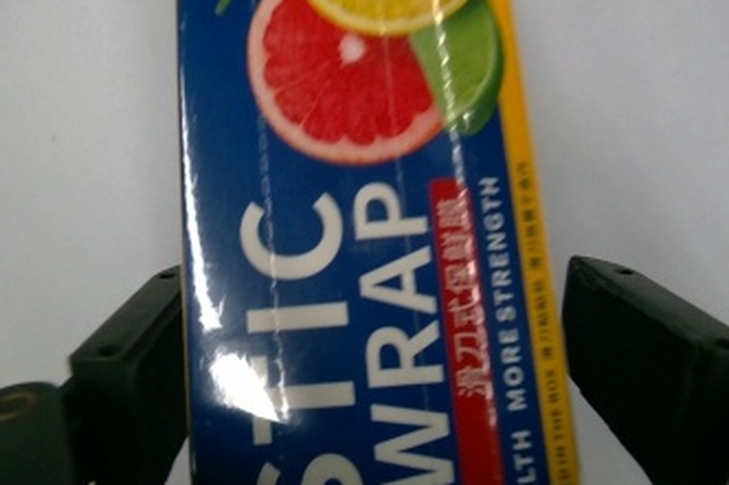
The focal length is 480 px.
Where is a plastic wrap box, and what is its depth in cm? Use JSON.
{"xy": [356, 319], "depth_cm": 6.7}
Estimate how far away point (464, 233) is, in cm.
6.7
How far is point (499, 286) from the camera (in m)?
0.067
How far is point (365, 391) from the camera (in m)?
0.066
